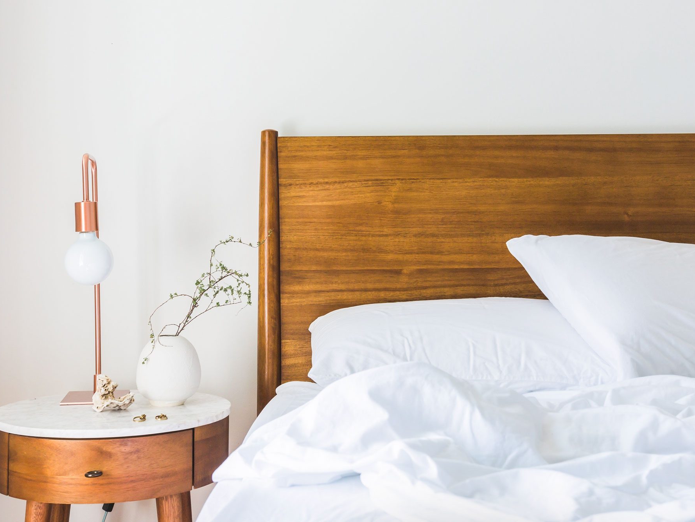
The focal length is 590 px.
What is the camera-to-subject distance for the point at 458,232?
160 cm

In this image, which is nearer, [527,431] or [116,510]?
[527,431]

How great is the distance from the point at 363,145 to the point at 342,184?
0.12 metres

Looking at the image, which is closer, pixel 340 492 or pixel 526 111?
pixel 340 492

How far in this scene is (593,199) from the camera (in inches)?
63.8

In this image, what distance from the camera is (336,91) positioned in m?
1.70

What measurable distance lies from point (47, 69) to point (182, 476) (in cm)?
118

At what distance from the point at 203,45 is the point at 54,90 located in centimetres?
43

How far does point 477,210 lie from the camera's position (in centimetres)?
161

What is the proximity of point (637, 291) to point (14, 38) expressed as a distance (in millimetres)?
1721

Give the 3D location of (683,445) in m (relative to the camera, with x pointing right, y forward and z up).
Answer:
(0.42, 0.72, -0.23)

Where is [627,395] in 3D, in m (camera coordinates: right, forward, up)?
(0.46, 0.94, -0.22)

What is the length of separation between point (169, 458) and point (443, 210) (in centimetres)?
92

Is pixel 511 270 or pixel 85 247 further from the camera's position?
pixel 511 270

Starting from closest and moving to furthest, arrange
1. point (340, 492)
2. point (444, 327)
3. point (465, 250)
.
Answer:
point (340, 492) → point (444, 327) → point (465, 250)

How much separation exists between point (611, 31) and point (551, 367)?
3.69 ft

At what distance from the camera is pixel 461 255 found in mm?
1595

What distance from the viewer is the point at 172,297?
1487 millimetres

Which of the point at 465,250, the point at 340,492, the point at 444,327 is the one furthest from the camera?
the point at 465,250

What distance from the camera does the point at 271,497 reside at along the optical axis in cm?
68

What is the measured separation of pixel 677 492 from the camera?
0.60 meters

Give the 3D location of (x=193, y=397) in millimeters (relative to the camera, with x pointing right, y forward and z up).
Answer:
(-374, 1436, -331)

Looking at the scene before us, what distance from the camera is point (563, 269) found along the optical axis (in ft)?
4.22
